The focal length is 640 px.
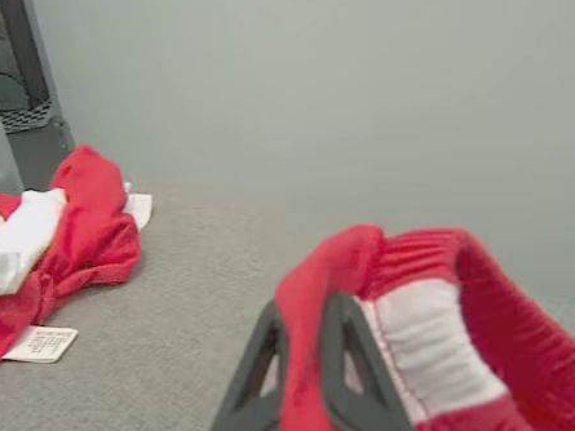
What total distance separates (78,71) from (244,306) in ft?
2.76

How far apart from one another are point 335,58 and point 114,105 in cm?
45.8

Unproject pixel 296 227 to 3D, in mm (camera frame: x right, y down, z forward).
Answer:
(7, 10, 461)

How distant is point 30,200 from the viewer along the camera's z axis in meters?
0.44

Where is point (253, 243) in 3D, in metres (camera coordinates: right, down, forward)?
(-0.023, 0.020, 0.441)

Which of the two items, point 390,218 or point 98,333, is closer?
point 98,333

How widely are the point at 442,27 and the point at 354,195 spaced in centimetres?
23.7

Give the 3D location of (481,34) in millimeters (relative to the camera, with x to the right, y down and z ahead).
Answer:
(185, -172, 621)

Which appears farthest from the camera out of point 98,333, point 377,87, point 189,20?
point 189,20

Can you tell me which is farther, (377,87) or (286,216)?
(377,87)

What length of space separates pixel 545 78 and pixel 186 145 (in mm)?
546

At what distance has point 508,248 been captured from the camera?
2.268 ft

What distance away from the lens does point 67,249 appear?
1.309 feet

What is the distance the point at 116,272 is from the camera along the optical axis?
0.39 m

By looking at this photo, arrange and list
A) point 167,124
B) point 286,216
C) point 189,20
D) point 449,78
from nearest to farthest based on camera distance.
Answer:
point 286,216
point 449,78
point 189,20
point 167,124

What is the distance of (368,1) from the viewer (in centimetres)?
68.4

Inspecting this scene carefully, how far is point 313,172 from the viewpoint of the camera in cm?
83.2

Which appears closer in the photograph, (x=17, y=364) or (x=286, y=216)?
(x=17, y=364)

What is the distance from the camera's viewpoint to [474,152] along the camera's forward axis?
67.5 cm

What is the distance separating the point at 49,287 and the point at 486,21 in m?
0.46

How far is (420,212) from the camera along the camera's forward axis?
749 millimetres

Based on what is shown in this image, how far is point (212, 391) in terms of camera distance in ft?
0.99

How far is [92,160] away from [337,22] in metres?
0.34
